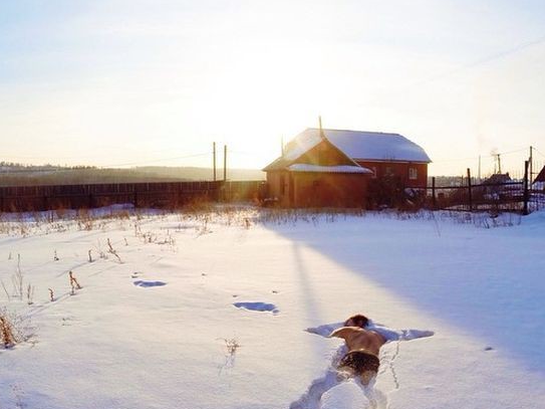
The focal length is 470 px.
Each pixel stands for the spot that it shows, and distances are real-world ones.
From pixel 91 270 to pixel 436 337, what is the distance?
15.0 feet

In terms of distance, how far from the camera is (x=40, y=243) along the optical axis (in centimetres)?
950

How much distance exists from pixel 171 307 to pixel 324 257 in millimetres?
3484

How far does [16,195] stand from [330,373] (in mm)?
27927

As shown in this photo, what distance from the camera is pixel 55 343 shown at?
3.49 meters

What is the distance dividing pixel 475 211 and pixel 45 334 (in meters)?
16.0

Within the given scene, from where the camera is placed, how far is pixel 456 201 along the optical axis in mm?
21871

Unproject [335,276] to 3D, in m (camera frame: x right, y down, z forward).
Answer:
(0.82, 0.94, 6.06)

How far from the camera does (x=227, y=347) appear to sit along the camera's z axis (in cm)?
345

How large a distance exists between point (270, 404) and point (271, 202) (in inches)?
901

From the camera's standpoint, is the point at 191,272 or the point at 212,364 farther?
the point at 191,272

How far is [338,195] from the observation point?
23.9 m

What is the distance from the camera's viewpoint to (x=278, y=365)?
3.17m

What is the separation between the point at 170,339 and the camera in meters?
3.63

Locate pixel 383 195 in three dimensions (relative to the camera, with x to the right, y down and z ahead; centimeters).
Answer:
(585, -47, 2461)

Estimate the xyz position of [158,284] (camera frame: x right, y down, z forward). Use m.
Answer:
(-1.33, 0.94, 5.50)

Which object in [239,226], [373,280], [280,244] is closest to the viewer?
[373,280]

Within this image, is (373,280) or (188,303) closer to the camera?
(188,303)

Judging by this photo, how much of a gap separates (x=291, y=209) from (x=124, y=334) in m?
16.4

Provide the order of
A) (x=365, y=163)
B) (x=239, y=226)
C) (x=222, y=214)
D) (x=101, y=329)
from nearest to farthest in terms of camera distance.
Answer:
(x=101, y=329)
(x=239, y=226)
(x=222, y=214)
(x=365, y=163)

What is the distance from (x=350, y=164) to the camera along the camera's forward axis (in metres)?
24.8

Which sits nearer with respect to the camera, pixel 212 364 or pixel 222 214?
pixel 212 364

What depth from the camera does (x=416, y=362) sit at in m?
3.21
